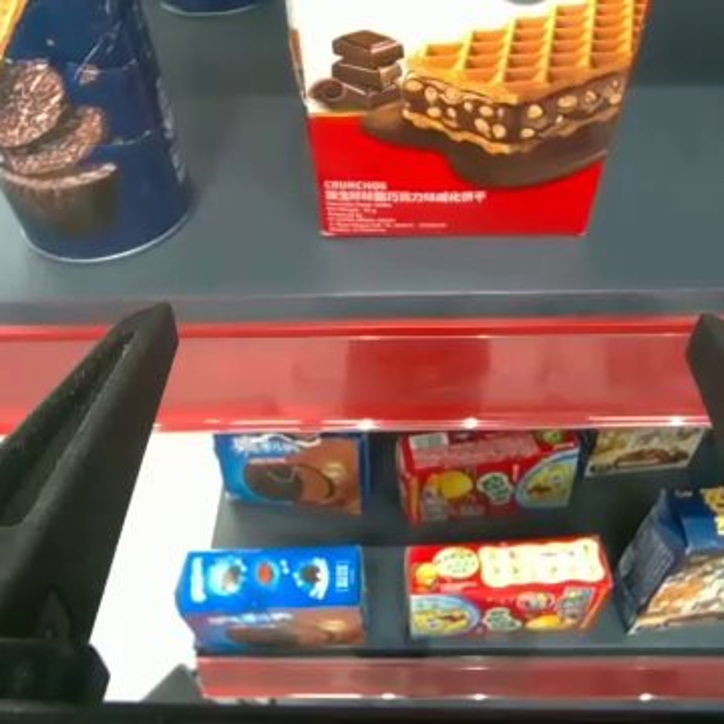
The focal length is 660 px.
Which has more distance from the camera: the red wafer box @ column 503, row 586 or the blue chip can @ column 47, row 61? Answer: the red wafer box
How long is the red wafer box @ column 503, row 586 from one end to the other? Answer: about 15.1 centimetres
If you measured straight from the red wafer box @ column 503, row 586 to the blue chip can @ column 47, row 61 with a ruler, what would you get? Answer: about 44.2 centimetres
